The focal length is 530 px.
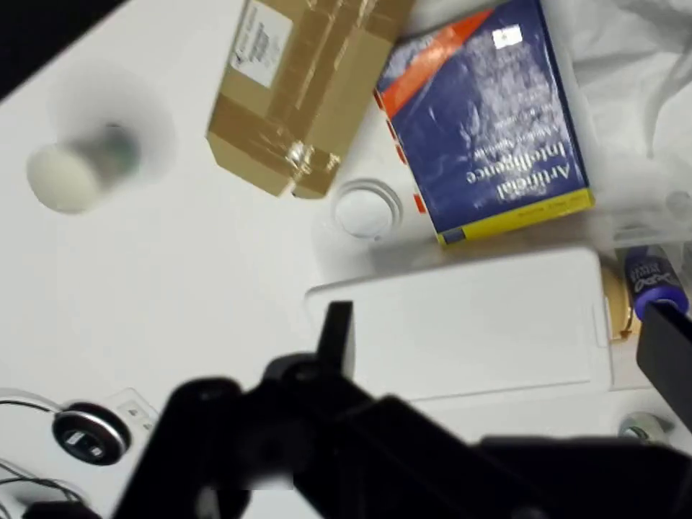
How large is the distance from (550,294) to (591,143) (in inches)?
7.27

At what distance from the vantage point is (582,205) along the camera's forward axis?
57.4 centimetres

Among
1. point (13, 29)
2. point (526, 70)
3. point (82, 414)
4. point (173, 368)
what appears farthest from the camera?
point (13, 29)

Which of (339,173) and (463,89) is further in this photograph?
(339,173)

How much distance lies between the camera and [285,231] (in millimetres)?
727

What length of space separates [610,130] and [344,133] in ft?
0.979

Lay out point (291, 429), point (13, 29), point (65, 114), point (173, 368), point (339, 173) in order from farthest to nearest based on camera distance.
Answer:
point (13, 29)
point (173, 368)
point (65, 114)
point (339, 173)
point (291, 429)

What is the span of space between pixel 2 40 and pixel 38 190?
122.2 cm

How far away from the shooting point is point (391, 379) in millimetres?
648

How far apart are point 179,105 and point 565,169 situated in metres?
0.468

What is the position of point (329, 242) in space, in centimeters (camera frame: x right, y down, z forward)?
(-2.1, -2.3, 71.9)

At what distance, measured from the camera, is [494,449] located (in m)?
0.093

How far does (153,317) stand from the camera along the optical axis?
2.816 feet

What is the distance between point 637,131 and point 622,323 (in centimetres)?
22.6

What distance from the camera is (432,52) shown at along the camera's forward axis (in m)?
0.538

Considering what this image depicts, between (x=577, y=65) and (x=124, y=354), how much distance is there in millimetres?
801

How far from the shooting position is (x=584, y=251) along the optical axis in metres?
0.514

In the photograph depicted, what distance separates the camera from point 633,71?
1.646ft

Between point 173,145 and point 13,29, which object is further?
point 13,29

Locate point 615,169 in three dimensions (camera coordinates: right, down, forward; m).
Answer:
(0.315, -0.106, 0.591)

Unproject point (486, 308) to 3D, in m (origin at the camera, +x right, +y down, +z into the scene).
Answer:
(0.156, 0.054, 0.571)

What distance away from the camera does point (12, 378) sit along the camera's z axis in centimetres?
100.4

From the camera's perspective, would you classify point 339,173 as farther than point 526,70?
Yes
